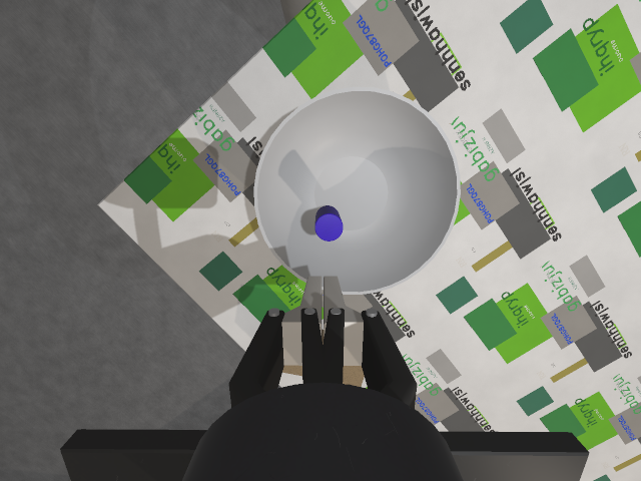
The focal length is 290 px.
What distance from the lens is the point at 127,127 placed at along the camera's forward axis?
37.64 inches

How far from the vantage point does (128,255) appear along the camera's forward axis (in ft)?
3.518

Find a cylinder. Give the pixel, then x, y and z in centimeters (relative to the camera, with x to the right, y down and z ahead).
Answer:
[328,223], at (0.7, -1.4, 25.0)

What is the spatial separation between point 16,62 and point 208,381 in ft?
4.254

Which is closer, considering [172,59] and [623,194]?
[623,194]

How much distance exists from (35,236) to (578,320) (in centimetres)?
153.2

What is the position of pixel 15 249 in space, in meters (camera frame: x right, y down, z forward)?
(-1.133, 0.032, 1.065)

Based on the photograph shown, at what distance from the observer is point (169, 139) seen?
0.932ft

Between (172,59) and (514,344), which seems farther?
(172,59)

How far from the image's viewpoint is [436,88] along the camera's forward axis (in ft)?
0.895

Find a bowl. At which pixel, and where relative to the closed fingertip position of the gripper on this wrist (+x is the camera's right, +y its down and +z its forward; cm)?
(366, 181), offset (4.5, -9.0, 12.5)

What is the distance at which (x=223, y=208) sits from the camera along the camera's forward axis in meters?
0.302

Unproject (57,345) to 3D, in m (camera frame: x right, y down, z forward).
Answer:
(-1.075, 0.428, 1.172)

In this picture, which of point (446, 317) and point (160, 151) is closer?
point (160, 151)

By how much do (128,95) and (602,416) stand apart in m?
1.335

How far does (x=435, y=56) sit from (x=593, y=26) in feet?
0.470

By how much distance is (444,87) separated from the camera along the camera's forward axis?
273 mm

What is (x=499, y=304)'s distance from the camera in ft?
1.090

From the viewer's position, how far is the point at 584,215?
30.5 cm
